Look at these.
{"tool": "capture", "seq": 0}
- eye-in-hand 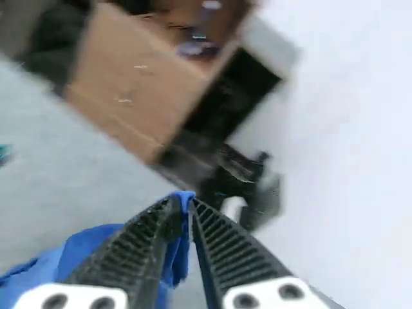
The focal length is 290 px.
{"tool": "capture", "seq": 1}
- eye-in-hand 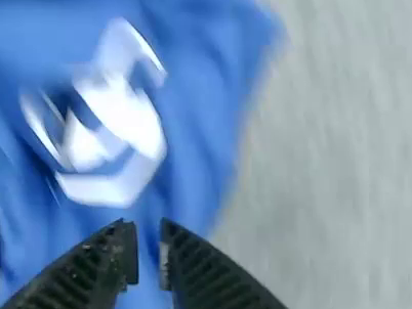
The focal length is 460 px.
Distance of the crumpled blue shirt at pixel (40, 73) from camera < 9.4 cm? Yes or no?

no

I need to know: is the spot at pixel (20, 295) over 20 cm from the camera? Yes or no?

no

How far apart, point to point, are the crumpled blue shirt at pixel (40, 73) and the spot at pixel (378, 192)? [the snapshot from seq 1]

approximately 25.4 cm

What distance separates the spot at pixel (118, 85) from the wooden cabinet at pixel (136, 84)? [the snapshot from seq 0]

approximately 8.1 cm

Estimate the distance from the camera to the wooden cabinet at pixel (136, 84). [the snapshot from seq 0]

approximately 116.1 cm

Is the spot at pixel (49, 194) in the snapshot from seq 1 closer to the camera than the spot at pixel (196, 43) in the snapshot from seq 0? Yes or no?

yes

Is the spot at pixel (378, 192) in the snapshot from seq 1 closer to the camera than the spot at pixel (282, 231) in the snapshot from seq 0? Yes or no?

yes

